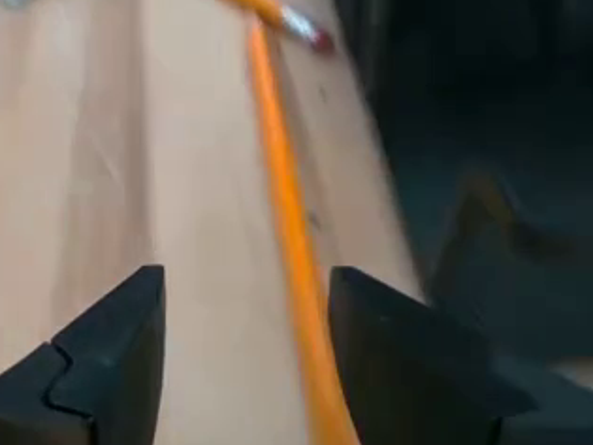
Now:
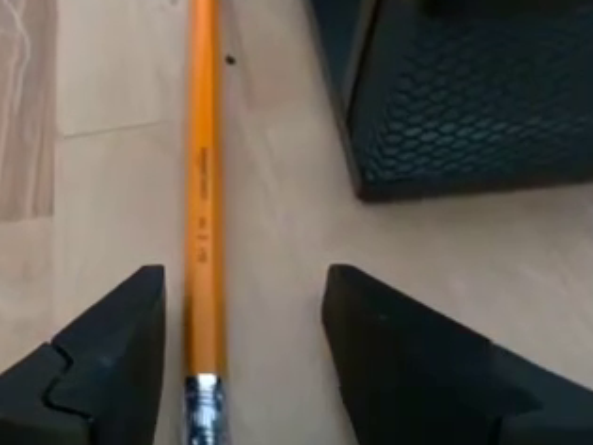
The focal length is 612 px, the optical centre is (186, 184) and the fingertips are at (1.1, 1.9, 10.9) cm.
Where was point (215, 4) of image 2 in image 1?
[297, 164]
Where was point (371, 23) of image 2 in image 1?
[460, 232]
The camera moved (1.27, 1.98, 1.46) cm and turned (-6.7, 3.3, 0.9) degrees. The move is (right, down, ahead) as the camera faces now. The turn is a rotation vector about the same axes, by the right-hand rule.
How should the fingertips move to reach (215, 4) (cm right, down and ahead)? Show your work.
Same point in image 1: (297, 164)
Lens distortion: small
With the camera's turn undone = (297, 164) rotated by (6.7, -3.3, -0.9) degrees = (261, 91)
Disparity in y = 91 - 4 = 87 px
Pixels from centre = 91 - 184 = -93 px
Depth = (focal length × move down - pixels from centre × move ahead) / disparity = (612 × 1.98 - (-93) × 1.46) / 87 = (1211.76 - (-135.78)) / 87 = 1347.54 / 87 = 15.5 cm
Right of the camera = (x - centre x) × depth / focal length = (215 - 186) × 15.5 / 612 = 0.7 cm
Down from the camera = (y - centre y) × depth / focal length = (4 - 184) × 15.5 / 612 = -4.6 cm
From the fingertips = (right, down, depth) - fingertips = (0.7, -4.6, 15.5) - (1.1, 1.9, 10.9) = (-0.4, -6.5, 4.6) cm
If I closed now, would that point be between the fingertips? no
